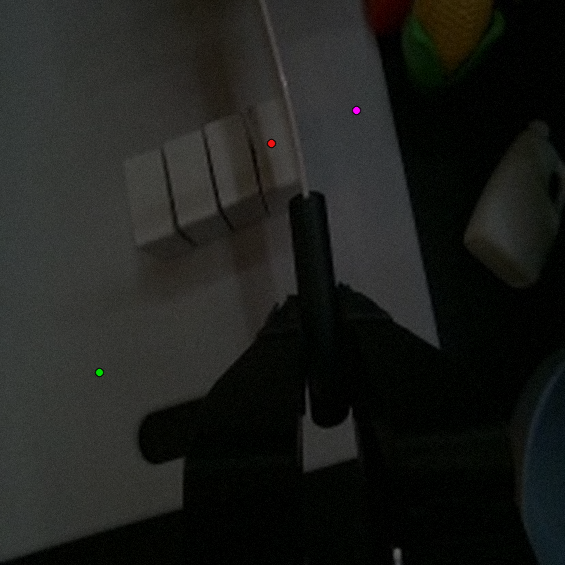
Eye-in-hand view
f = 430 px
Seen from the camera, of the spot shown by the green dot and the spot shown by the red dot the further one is the spot shown by the green dot.
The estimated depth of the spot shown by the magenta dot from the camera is 263 millimeters.
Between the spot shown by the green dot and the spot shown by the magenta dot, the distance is 195 millimeters.
